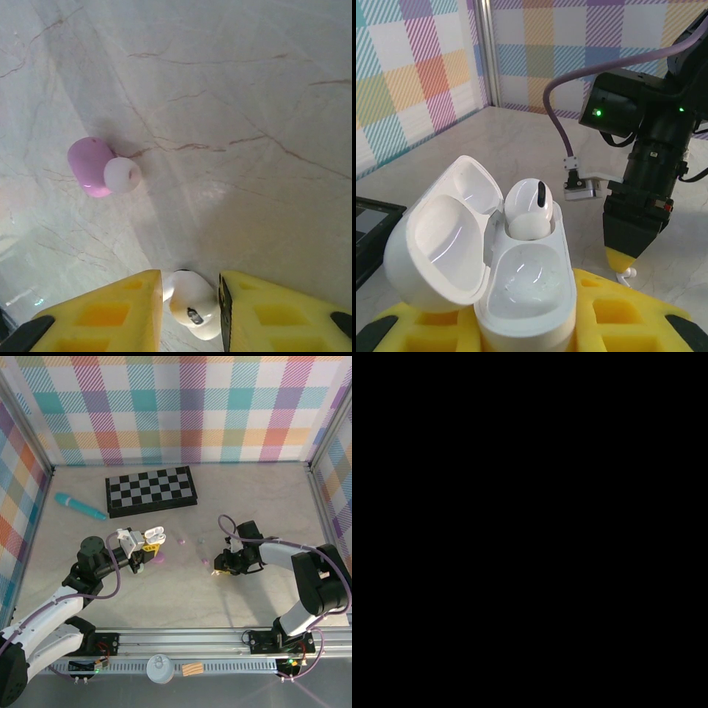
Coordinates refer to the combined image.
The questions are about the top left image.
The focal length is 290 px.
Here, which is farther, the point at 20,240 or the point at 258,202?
the point at 20,240

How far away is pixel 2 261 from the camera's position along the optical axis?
10.80 inches

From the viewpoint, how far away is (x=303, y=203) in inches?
2.61

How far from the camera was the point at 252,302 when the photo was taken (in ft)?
0.222

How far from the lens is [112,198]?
11.7 cm

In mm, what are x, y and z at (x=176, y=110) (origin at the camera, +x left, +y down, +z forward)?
(0, -19, 81)

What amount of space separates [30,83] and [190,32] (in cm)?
8.9

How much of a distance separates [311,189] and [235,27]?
0.132 feet

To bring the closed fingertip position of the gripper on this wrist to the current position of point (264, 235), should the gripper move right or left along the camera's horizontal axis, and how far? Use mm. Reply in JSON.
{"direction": "right", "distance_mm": 19}

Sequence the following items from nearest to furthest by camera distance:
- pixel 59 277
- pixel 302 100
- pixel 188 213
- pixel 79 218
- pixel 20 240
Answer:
pixel 302 100, pixel 188 213, pixel 79 218, pixel 59 277, pixel 20 240

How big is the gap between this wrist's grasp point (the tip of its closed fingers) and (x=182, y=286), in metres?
0.004

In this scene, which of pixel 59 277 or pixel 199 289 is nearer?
pixel 199 289

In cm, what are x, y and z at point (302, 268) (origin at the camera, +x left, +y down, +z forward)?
(-3.2, 2.4, 7.2)

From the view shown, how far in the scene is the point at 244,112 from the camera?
0.068 m

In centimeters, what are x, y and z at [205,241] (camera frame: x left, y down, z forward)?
(-0.9, 2.1, 9.2)

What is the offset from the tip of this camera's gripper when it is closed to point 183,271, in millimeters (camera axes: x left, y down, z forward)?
(2, -2, 8)

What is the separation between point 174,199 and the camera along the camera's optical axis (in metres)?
0.094

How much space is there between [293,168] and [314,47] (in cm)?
2.5

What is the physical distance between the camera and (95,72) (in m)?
0.098

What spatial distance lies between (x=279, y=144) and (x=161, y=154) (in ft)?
0.125

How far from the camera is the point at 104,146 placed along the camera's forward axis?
10.0cm

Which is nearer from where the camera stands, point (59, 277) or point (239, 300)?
point (239, 300)

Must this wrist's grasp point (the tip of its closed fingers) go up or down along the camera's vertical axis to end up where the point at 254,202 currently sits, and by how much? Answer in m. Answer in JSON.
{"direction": "up", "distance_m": 0.029}

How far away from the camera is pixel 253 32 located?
2.40 inches

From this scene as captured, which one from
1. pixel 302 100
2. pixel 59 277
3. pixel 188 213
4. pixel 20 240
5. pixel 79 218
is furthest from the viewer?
pixel 20 240

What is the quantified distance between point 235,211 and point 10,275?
0.892 feet

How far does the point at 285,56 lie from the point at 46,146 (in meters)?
0.118
